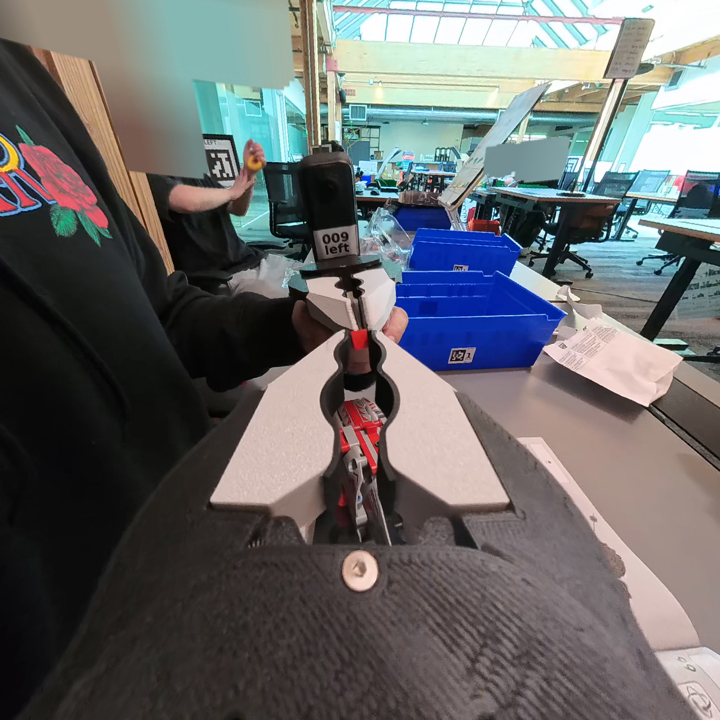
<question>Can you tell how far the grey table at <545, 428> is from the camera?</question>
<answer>approx. 39.4 centimeters</answer>
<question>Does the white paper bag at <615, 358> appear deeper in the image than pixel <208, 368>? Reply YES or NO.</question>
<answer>YES</answer>
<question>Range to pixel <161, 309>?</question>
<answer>approx. 34.4 centimeters</answer>
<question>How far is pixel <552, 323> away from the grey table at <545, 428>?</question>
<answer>approx. 16.5 centimeters</answer>
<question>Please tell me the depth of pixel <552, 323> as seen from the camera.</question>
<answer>approx. 45.6 centimeters</answer>
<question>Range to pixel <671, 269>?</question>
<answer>approx. 369.4 centimeters</answer>
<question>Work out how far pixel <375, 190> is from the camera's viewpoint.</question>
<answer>approx. 312.6 centimeters</answer>
